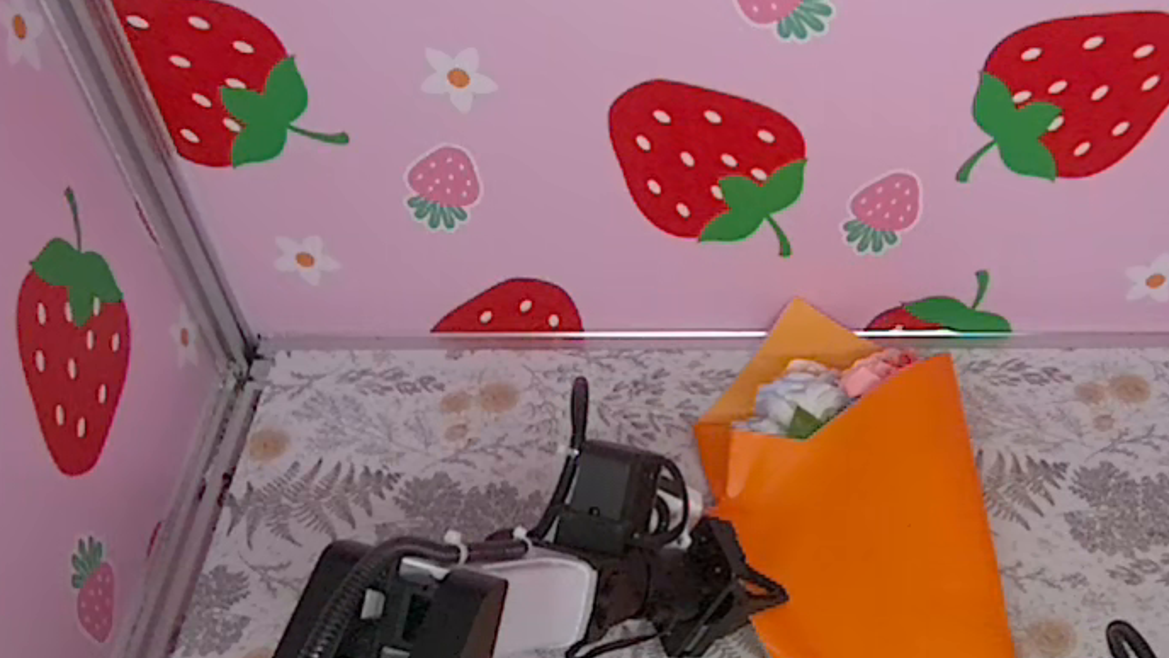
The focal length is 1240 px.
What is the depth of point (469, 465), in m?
1.15
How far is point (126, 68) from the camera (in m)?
1.02
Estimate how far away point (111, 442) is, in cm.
105.2
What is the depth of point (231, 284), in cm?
121.6
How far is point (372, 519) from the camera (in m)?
1.10
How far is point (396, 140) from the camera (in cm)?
110.6
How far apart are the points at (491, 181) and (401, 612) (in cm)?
61.3
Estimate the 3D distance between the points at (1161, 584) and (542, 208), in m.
0.66
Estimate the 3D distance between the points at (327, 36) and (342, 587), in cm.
61.4
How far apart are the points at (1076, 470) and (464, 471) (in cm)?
56.5
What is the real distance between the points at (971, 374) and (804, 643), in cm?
36.6
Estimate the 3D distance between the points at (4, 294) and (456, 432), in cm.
38.3
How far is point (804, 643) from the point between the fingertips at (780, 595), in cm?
5.4
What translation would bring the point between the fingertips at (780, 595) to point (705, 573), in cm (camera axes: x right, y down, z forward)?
-5.8, -2.6, -8.2
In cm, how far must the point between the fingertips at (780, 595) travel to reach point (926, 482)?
16.9
